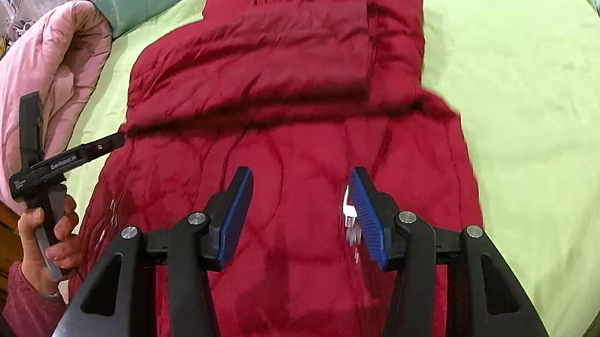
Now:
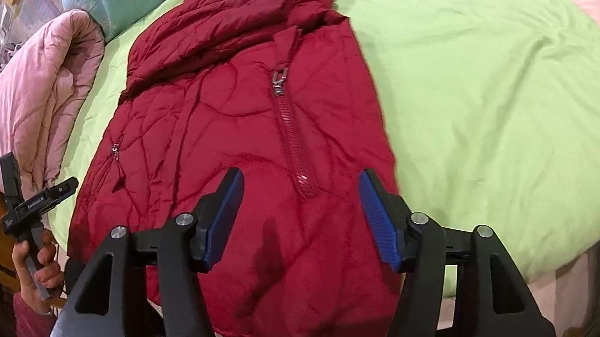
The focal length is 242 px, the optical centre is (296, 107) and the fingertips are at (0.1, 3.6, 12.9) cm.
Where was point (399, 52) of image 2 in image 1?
[509, 172]
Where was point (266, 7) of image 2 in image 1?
[339, 70]
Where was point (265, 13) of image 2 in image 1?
[338, 81]
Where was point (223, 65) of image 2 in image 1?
[260, 138]
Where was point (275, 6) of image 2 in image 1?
[354, 72]
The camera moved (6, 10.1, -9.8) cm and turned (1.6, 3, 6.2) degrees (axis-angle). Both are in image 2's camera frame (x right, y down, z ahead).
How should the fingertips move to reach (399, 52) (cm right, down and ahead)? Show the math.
Same point in image 1: (509, 172)
Lens distortion: too large to triangulate
Depth ~ 24.9 cm
Right of the camera ~ 11.5 cm
Down from the camera ~ -6.2 cm
Offset = (right, down, depth) - fingertips = (11.5, -6.2, 24.9) - (0.1, 3.6, 12.9) = (11.4, -9.8, 12.0) cm
Between the fingers? no
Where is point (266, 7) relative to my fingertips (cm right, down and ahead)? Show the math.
Same point in image 1: (339, 70)
Lens distortion: too large to triangulate
Depth ~ 28.9 cm
Right of the camera ~ -3.8 cm
Down from the camera ~ -12.9 cm
Offset = (right, down, depth) - fingertips = (-3.8, -12.9, 28.9) - (0.1, 3.6, 12.9) = (-3.9, -16.5, 16.0) cm
Between the fingers? no
